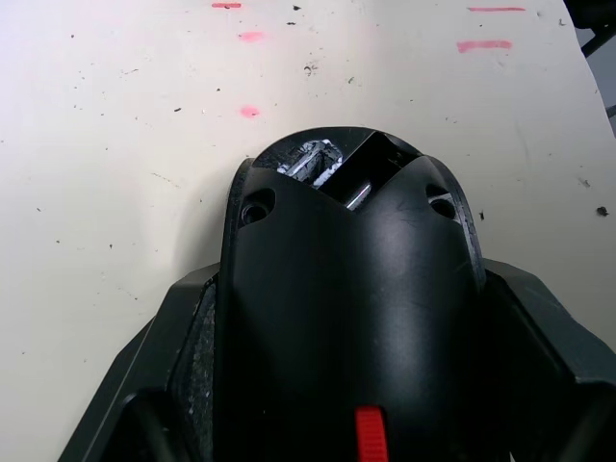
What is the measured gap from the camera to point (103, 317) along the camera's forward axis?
0.325 ft

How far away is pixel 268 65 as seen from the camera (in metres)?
0.138

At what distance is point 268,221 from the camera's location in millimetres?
85

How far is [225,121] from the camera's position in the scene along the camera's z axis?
127 millimetres

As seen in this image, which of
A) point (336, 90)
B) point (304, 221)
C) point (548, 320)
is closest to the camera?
point (548, 320)

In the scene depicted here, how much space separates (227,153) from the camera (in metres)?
0.122

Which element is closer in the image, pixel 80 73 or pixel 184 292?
pixel 184 292

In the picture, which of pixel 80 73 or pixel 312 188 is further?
pixel 80 73

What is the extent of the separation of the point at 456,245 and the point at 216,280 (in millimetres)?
53

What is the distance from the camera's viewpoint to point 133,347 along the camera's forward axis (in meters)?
0.065

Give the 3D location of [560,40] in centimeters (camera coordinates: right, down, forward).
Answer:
(9.7, -7.4, 14.3)

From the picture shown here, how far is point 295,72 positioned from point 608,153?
11.0cm

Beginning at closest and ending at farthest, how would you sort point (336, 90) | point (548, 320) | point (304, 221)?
point (548, 320), point (304, 221), point (336, 90)

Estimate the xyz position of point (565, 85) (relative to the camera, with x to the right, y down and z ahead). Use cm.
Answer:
(9.4, -5.4, 13.5)

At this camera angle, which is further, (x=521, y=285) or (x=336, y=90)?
(x=336, y=90)

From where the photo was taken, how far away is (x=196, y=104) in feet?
0.427

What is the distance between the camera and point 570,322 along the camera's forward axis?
64 mm

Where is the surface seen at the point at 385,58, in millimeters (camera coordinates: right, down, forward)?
(29, -64, 139)

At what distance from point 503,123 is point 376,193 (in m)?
0.071

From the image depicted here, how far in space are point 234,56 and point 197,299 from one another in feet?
0.341

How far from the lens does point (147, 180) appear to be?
11.6 cm

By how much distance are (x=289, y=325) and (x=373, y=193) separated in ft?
0.131

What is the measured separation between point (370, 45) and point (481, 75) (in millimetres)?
42
